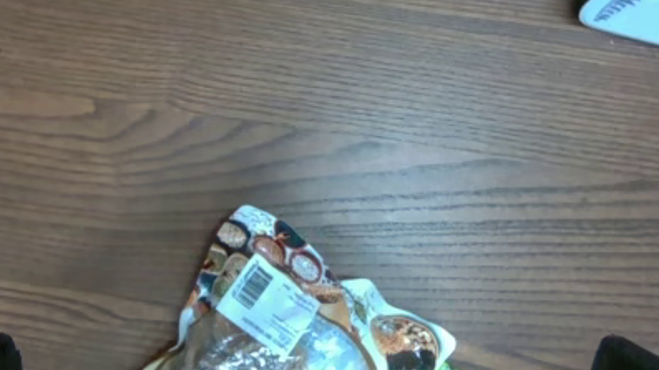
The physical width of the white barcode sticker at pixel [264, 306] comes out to 1.9 in.
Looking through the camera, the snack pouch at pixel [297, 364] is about 11.9 in away.
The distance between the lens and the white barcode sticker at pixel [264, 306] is 12.1 in.
